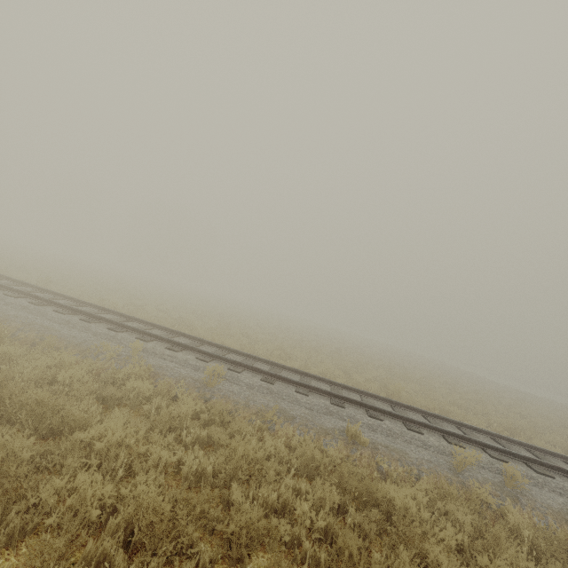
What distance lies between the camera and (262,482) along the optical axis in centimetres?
468

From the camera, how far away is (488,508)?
5.79m

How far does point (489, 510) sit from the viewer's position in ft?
18.9

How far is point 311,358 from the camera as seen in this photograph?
55.8 feet

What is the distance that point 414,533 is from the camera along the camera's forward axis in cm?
408

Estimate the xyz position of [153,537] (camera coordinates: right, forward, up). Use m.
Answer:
(-1.42, 3.10, -2.76)

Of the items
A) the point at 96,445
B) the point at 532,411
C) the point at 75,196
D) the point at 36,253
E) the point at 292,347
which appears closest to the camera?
the point at 96,445

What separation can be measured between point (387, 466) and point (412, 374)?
16.7 metres

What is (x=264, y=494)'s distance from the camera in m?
4.21

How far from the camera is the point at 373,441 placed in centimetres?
681

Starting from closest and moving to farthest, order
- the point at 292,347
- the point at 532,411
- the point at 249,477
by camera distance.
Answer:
the point at 249,477
the point at 292,347
the point at 532,411

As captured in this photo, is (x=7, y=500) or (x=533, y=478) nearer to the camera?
(x=7, y=500)

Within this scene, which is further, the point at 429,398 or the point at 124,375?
the point at 429,398

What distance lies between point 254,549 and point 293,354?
13269 mm

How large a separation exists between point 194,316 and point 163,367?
12.3 metres

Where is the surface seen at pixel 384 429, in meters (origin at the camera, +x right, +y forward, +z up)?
(2.67, 7.52, -3.87)

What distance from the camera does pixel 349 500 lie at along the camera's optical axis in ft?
15.2

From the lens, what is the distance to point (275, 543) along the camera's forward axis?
12.1ft

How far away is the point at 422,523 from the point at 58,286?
20.4 m
